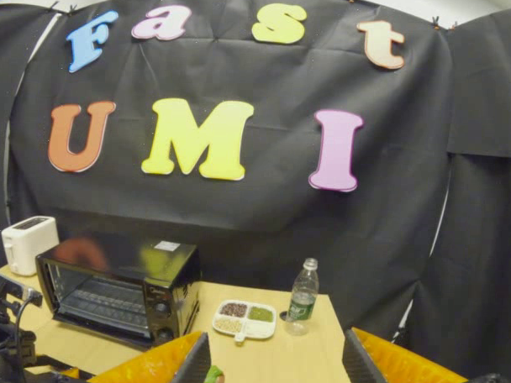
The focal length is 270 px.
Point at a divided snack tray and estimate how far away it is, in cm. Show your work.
Pixel: (245, 317)
Edge pixels: (212, 317), (275, 327)
Size in pixels = sqrt((275 - 212)**2 + (327 - 317)**2) = 64 px
Real size ~ 16.0 cm
Distance from the camera = focal length * real size / size in pixels = 270 * 16.0 / 64 = 67.5 cm
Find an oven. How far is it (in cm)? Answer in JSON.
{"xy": [119, 288], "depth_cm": 60.6}
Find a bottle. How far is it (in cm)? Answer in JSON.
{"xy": [302, 291], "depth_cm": 62.8}
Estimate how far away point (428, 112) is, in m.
0.789
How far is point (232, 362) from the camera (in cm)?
50.5
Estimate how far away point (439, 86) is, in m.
0.745
